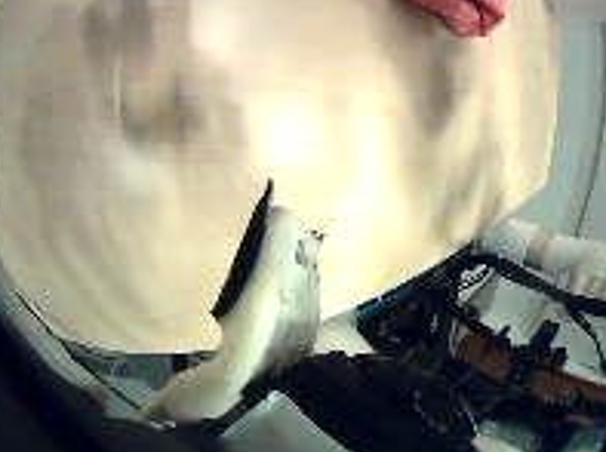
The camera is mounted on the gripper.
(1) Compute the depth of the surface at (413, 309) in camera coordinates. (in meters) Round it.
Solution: 0.45 m.
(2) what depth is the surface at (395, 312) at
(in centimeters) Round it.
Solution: 44 cm.
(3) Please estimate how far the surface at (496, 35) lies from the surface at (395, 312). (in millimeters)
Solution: 515 mm.
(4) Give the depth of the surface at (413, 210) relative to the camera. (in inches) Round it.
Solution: 10 in.
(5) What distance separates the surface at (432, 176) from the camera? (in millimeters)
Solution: 244 mm.
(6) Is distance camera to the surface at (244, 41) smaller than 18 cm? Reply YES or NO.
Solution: YES.
